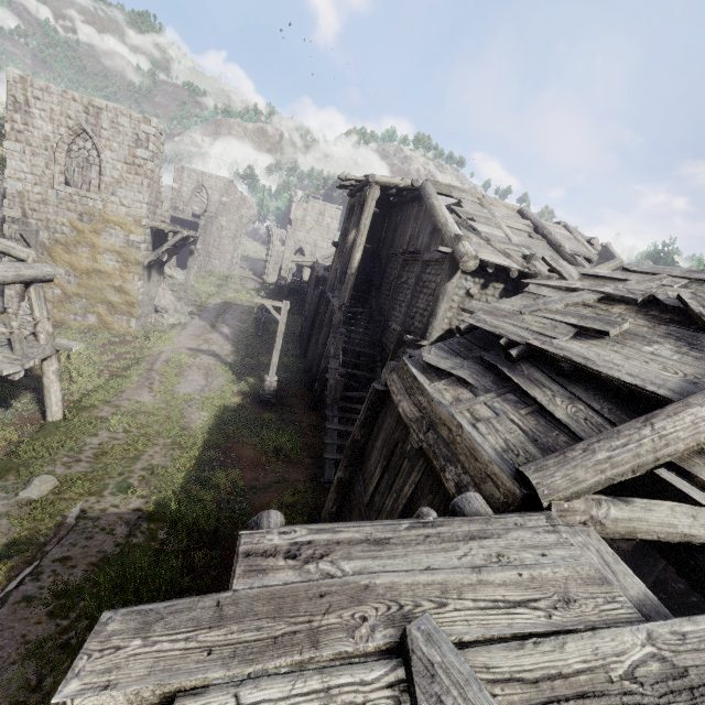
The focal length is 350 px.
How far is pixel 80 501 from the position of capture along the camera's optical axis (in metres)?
8.64

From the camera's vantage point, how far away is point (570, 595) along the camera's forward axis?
2.35 metres

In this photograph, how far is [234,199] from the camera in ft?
135

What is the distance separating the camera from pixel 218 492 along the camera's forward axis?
33.5 ft

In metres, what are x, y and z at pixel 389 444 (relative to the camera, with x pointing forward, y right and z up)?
(6.78, 0.71, -1.77)

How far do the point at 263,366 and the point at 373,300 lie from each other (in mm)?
7645

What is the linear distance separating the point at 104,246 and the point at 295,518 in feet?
58.3

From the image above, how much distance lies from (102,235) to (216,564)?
18.2 metres

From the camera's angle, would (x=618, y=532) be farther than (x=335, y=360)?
No

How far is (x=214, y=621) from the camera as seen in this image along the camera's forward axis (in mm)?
2076

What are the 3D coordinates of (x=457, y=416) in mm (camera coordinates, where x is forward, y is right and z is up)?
(4941, 1475, -903)

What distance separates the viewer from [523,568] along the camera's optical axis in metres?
2.54

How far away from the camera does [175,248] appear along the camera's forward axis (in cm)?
2175

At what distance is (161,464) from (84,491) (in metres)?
1.99

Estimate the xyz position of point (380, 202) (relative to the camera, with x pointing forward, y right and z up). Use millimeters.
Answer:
(19000, 1514, 8105)

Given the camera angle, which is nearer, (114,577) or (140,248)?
(114,577)

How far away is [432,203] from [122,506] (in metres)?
13.7

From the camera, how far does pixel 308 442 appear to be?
13984 millimetres

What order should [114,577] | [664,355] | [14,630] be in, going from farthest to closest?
[114,577]
[14,630]
[664,355]

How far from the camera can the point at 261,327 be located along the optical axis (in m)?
26.2

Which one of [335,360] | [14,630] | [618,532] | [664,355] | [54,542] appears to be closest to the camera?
[618,532]

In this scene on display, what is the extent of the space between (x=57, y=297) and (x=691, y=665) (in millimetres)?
24746
